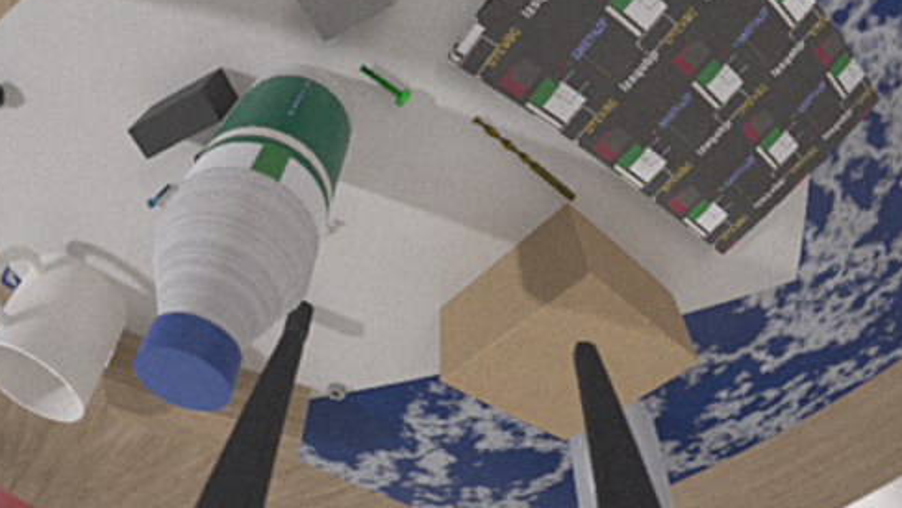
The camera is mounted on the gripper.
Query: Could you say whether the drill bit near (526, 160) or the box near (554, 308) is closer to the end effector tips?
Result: the box
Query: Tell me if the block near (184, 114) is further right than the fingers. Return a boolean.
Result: false
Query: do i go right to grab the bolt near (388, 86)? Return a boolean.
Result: false
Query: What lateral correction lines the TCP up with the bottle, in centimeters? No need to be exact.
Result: left 6cm
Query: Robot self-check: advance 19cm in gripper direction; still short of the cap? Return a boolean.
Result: false
